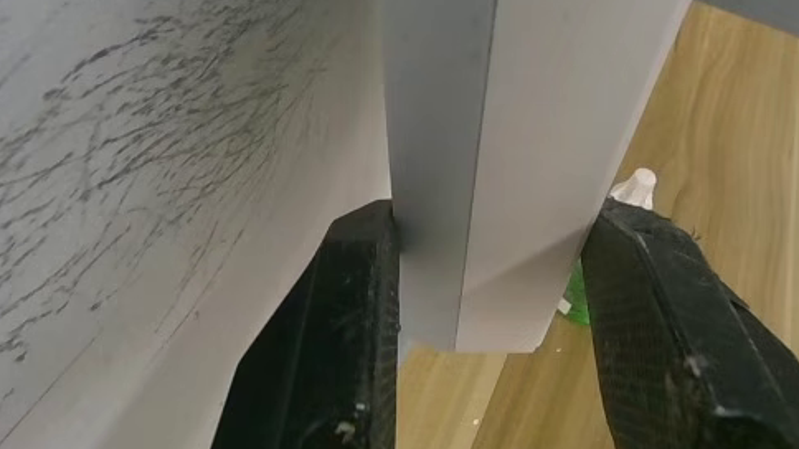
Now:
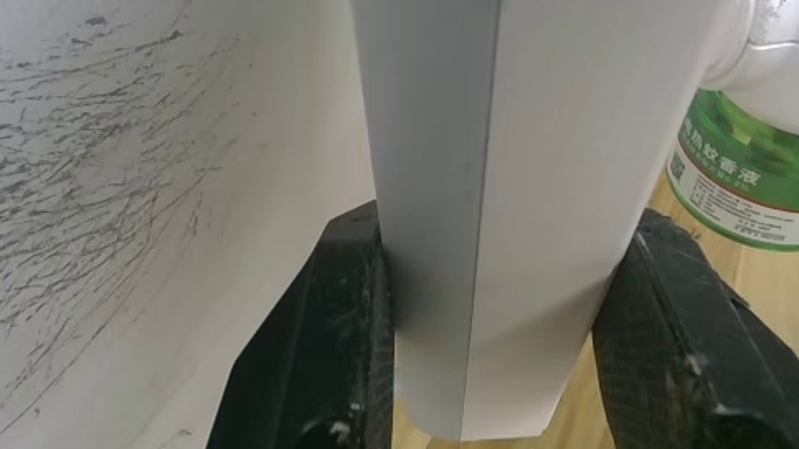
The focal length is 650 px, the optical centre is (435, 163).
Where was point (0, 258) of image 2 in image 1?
[168, 157]
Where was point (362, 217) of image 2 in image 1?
on the gripper
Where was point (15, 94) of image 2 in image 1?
out of view
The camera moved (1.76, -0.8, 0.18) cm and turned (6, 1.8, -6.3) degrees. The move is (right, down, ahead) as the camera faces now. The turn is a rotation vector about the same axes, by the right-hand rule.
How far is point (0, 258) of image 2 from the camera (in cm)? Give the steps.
Same point in image 1: (168, 157)
Lens distortion: small
With the camera's turn undone = (168, 157) rotated by (-6, -1.8, 6.3) degrees = (142, 195)
Parallax in x = 142 - 0 = 142 px
Pixels from centre = 142 - 435 = -293 px
Depth = (focal length * move right - pixels from centre * move ahead) / parallax = (650 * 1.76 - (-293) * 0.18) / 142 = (1144 - (-52.74)) / 142 = 1196.74 / 142 = 8.4 cm
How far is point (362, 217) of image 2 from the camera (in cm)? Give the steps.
Same point in image 1: it moves with the camera, so can't triangulate
Depth ~ 8.4 cm
